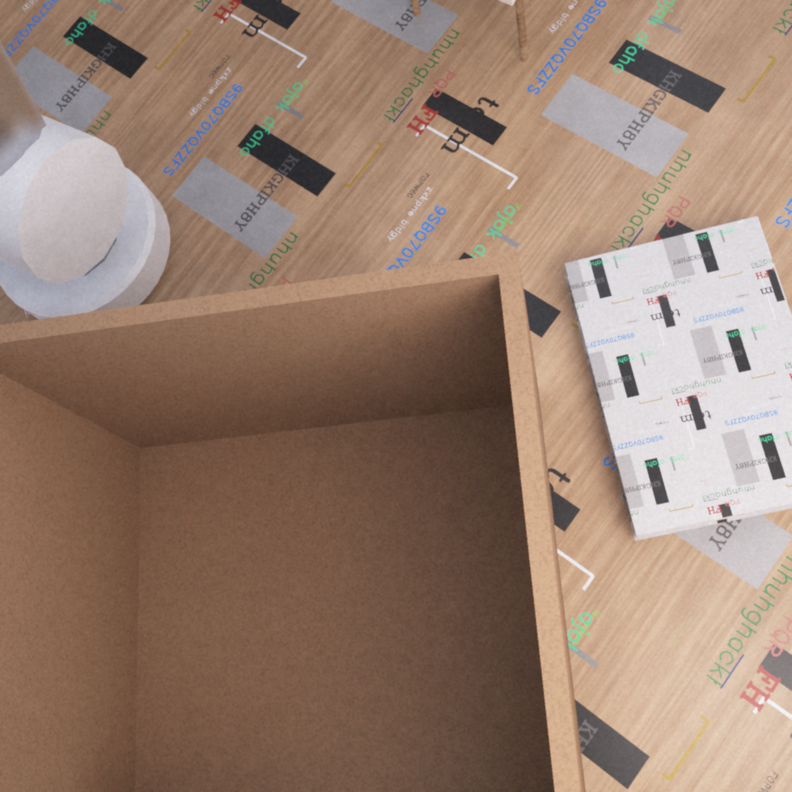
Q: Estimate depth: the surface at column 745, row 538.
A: The depth is 59.7 centimetres.
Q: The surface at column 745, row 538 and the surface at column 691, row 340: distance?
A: About 13.1 centimetres.
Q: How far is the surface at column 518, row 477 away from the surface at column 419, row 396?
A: Around 8.7 centimetres, point to point.
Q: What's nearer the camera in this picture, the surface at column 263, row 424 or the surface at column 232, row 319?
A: The closer one is the surface at column 232, row 319.
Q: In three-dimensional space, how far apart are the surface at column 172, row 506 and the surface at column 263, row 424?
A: Estimated: 9.2 centimetres.
